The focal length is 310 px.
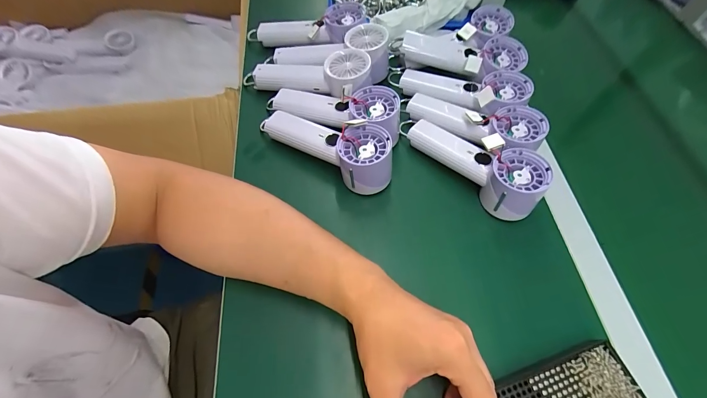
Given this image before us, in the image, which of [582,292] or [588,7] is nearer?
[582,292]

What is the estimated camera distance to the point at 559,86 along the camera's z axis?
23.76 inches

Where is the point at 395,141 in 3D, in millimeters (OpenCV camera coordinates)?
(56, -77, 413)

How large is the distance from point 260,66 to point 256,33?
0.100 m

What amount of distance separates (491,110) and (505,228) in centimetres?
15.5

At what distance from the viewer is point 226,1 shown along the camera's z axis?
748mm

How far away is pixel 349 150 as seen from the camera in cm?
36.2

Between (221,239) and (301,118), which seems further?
(301,118)

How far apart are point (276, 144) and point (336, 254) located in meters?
0.205

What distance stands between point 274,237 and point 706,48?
86.6cm

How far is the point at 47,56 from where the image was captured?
0.680m

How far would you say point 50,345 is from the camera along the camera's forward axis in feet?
0.804

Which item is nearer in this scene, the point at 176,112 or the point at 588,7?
the point at 176,112

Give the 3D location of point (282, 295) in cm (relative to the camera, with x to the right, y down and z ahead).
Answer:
(-7.5, 10.2, 32.6)

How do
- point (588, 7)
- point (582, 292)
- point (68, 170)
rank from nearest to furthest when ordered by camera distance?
point (68, 170), point (582, 292), point (588, 7)

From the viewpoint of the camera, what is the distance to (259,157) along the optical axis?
418 mm

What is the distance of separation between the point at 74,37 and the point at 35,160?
2.559 feet

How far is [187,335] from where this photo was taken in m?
0.442

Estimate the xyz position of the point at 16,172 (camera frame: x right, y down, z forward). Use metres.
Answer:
(-0.228, -0.018, 0.208)

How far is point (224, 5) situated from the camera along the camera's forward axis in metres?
0.772

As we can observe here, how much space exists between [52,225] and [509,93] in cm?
49.2

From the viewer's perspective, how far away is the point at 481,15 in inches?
18.64

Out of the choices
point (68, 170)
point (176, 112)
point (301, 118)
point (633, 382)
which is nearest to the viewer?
point (68, 170)
